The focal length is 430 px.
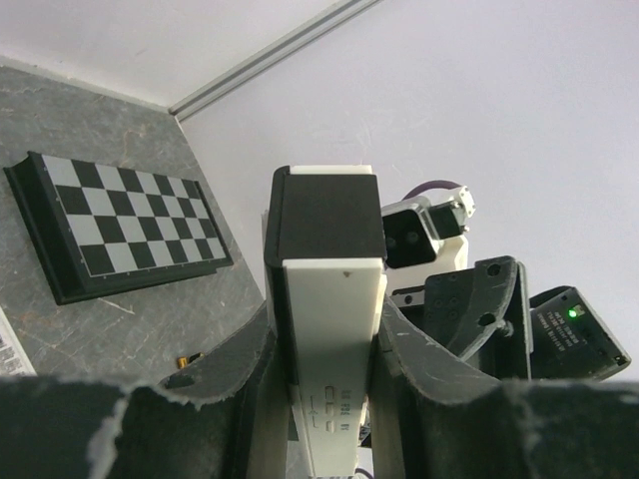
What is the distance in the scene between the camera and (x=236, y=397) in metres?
0.06

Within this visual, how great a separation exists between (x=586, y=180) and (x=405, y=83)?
366 mm

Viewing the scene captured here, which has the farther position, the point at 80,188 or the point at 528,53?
the point at 528,53

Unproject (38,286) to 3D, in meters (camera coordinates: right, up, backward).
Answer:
(-0.278, -0.047, -0.434)

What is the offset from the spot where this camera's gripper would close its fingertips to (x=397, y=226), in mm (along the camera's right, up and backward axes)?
(50, 28, -142)

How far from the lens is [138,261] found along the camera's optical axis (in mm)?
525

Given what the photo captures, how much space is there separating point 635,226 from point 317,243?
2.785ft

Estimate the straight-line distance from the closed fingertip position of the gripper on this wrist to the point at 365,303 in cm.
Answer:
6.1

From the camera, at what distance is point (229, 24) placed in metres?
0.71

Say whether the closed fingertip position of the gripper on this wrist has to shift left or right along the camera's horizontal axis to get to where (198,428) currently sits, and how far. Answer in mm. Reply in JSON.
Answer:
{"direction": "left", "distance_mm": 17}

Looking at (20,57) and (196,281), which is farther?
(196,281)

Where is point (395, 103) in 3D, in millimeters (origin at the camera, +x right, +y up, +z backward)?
(144, 257, -808)

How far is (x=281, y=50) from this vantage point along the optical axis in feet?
2.73

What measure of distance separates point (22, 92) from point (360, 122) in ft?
1.74

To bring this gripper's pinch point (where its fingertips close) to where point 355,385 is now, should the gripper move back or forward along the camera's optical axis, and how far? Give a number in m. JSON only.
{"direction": "back", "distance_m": 0.037}

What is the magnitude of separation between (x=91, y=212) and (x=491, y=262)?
43.8 centimetres

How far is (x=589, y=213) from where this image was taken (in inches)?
29.28

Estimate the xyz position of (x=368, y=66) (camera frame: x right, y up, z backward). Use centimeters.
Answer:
(9.4, 32.8, -81.2)

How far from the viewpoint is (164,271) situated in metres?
0.56

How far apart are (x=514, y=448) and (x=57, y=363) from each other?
0.48m

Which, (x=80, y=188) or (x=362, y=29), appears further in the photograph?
(x=362, y=29)

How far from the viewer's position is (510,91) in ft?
2.48

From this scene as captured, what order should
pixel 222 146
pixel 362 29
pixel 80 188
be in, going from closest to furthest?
pixel 80 188 < pixel 362 29 < pixel 222 146

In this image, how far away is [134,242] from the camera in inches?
20.95

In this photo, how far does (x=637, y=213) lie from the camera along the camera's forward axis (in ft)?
2.38

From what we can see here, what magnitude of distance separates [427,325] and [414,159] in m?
0.60

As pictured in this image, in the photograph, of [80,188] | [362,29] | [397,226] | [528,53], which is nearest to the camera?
[397,226]
